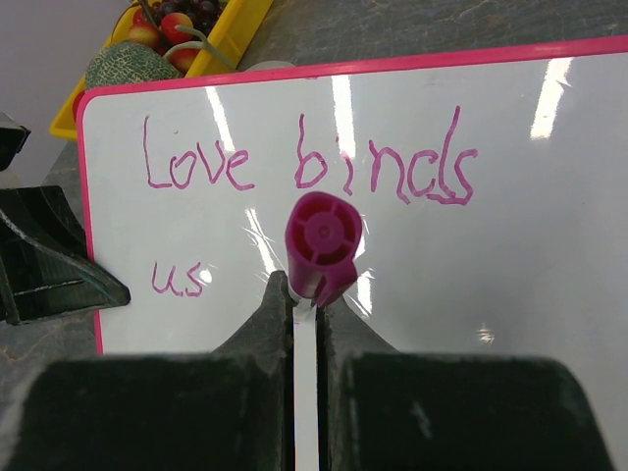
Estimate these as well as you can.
[request] How far back from the lens is the point at (544, 236) (cm)? Return JSON.
[reply] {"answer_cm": 15.1}
[request] How far off is the marker at pixel (322, 243) from whoever took this picture (cm)? Return JSON.
[reply] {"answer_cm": 6.3}
[request] If you measured from the camera, would the point at (277, 19) or the point at (441, 302) be closer? Return JSON.
[reply] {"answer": "point at (441, 302)"}
[request] Based on this photo, what's the distance between the point at (441, 302) and the marker at pixel (322, 243) (cm)? Return JSON.
[reply] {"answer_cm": 13.0}
[request] What depth does the camera see the point at (238, 303) at (cm)? Return JSON.
[reply] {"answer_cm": 23.7}
[request] What depth does the camera see the point at (519, 214) at (cm)? Return JSON.
[reply] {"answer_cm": 15.4}
